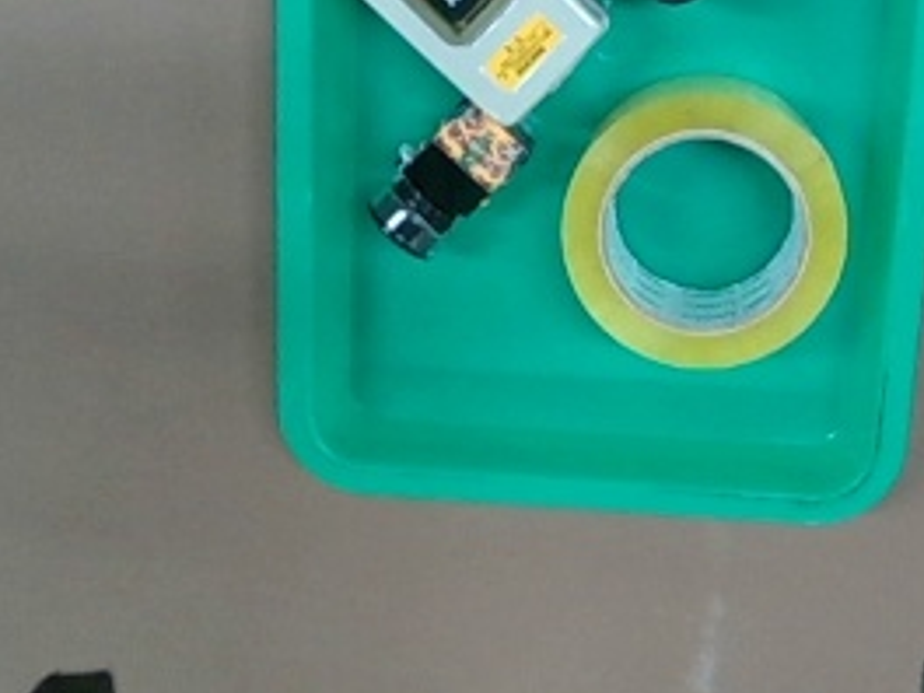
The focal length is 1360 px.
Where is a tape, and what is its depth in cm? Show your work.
Pixel: (729, 323)
Endpoints: (705, 78), (705, 365)
Size in the image = 365 − 78 = 287 px
True size ≈ 11.4 cm
Distance from the camera = focal length × true size ÷ size in the image = 1360 × 11.4 ÷ 287 = 54.0 cm
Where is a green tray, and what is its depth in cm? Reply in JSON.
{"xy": [449, 376], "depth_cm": 59.6}
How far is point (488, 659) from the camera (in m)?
0.628
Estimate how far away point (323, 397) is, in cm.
57.7
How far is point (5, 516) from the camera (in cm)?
62.1
